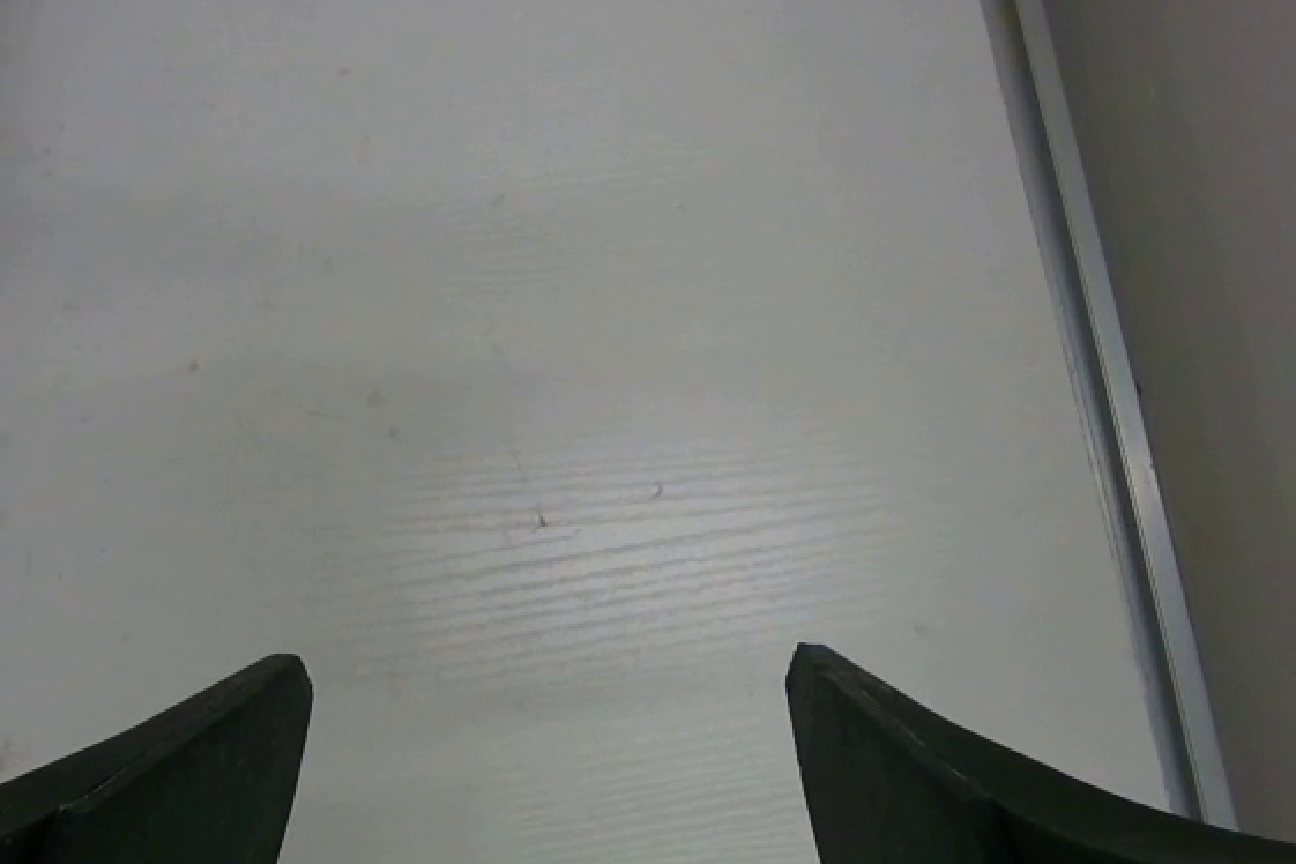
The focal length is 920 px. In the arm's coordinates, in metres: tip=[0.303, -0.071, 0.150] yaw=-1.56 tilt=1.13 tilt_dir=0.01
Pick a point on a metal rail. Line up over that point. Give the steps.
Metal rail: at (1103, 384)
Going straight down, the gripper lands at: (562, 725)
Gap right in the image: about 0.191 m
Gap up in the image: about 0.116 m
Image right, in the arm's axes = (cos(yaw), sin(yaw)) = (cos(-1.56), sin(-1.56)) = (0.011, -1.000)
Image up, in the arm's axes = (-sin(yaw), cos(yaw)) = (1.000, 0.011)
Move = gap right * image right + gap up * image up = 0.191 * (0.011, -1.000) + 0.116 * (1.000, 0.011) = (0.118, -0.190) m
Target = tip + move = (0.303, -0.071) + (0.118, -0.190) = (0.421, -0.261) m
Length of the move = sqrt(0.118^2 + (-0.190)^2) = 0.224 m
Lined up before moving (within 0.02 m)? 0.224 >= 0.02, so no
